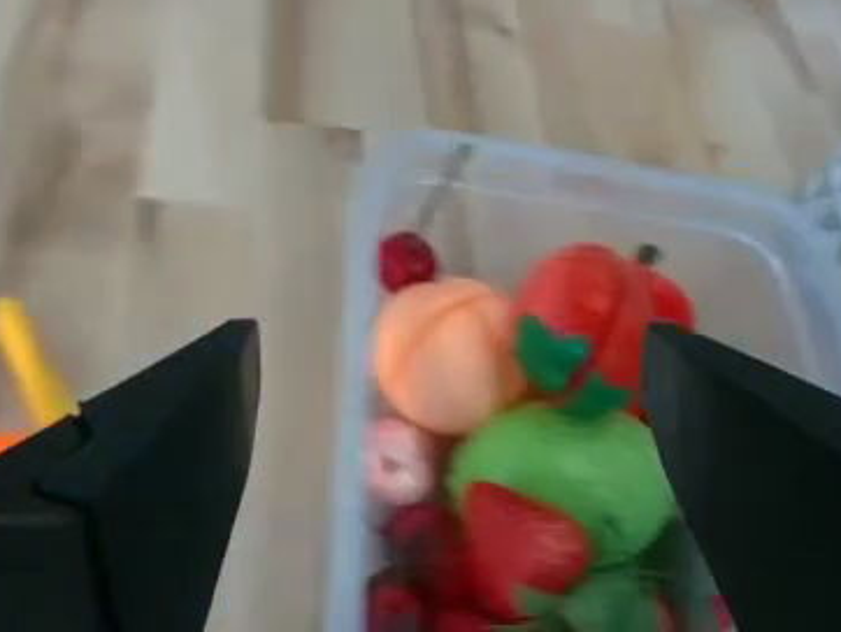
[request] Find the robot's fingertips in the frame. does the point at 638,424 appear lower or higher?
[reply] Lower.
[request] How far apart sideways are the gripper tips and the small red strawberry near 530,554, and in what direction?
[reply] 2.8 cm right.
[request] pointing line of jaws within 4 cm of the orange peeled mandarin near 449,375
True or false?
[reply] False.
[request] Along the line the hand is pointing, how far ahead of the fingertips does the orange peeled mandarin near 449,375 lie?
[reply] 10.0 cm.
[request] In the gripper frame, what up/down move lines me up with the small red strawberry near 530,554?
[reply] 9.3 cm down.
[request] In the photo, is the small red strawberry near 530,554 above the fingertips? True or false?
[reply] False.
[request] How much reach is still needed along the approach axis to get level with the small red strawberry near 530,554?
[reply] 5.8 cm.
